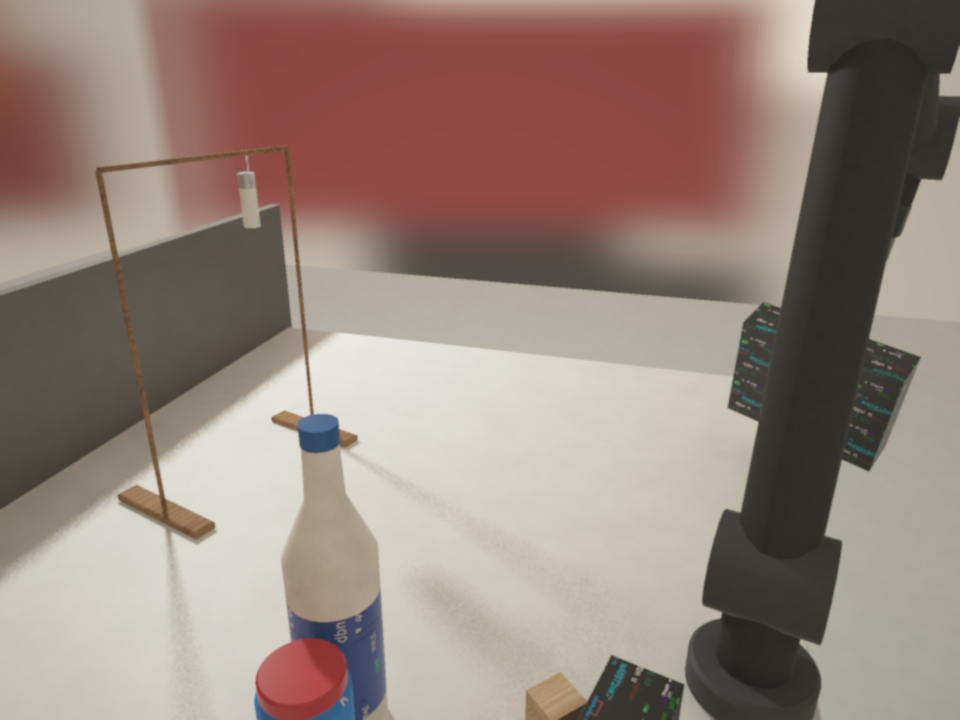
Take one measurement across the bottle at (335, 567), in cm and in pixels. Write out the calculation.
Actual size ~ 7.2 cm
Opposite edges: (282, 571), (378, 564)
Size in pixels = sqrt((378 - 282)**2 + (571 - 564)**2) = 96 px
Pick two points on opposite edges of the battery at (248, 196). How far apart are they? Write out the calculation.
Actual size ~ 7.0 cm
Opposite edges: (245, 172), (252, 227)
Size in pixels = sqrt((252 - 245)**2 + (227 - 172)**2) = 55 px
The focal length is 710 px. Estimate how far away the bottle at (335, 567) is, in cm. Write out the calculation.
Distance from the camera = focal length * actual size / size in pixels = 710 * 7.2 / 96 = 53.2 cm
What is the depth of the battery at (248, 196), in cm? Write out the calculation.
Distance from the camera = focal length * actual size / size in pixels = 710 * 7.0 / 55 = 90.4 cm
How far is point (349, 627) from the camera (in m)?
0.55
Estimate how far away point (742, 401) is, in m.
1.03
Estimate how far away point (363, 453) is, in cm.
106.9
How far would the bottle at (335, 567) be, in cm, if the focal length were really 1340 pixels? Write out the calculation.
Distance from the camera = focal length * actual size / size in pixels = 1340 * 7.2 / 96 = 100.5 cm
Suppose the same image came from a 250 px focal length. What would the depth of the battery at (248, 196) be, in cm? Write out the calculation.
Distance from the camera = focal length * actual size / size in pixels = 250 * 7.0 / 55 = 31.8 cm
